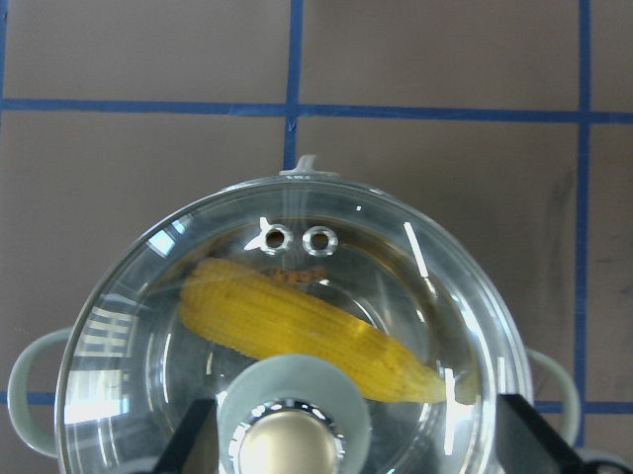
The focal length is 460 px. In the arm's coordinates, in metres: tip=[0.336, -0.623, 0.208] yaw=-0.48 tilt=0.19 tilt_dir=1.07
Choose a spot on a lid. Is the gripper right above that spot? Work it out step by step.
Lid: pixel (273, 264)
Going straight down, the gripper lands at: (347, 382)
Offset right in the image ≈ -0.038 m
Offset up in the image ≈ 0.054 m
Image right, in the arm's axes = (cos(yaw), sin(yaw)) = (cos(-0.48), sin(-0.48)) = (0.887, -0.462)
Image up, in the arm's axes = (-sin(yaw), cos(yaw)) = (0.462, 0.887)
Move = offset right · image right + offset up · image up = -0.038 · (0.887, -0.462) + 0.054 · (0.462, 0.887) = (-0.009, 0.065) m
Target = tip + move = (0.336, -0.623) + (-0.009, 0.065) = (0.327, -0.558) m
Distance to move = √((-0.009)² + 0.065²) = 0.066 m
Lined up (within 0.02 m)? 0.066 ≥ 0.02, so no
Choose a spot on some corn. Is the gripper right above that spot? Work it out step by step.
Corn: pixel (233, 306)
Going straight down, the gripper lands at: (347, 382)
Offset right in the image ≈ -0.062 m
Offset up in the image ≈ 0.029 m
Image right, in the arm's axes = (cos(yaw), sin(yaw)) = (cos(-0.48), sin(-0.48)) = (0.887, -0.462)
Image up, in the arm's axes = (-sin(yaw), cos(yaw)) = (0.462, 0.887)
Move = offset right · image right + offset up · image up = -0.062 · (0.887, -0.462) + 0.029 · (0.462, 0.887) = (-0.042, 0.054) m
Target = tip + move = (0.336, -0.623) + (-0.042, 0.054) = (0.294, -0.569) m
Distance to move = √((-0.042)² + 0.054²) = 0.068 m
Lined up (within 0.02 m)? 0.068 ≥ 0.02, so no
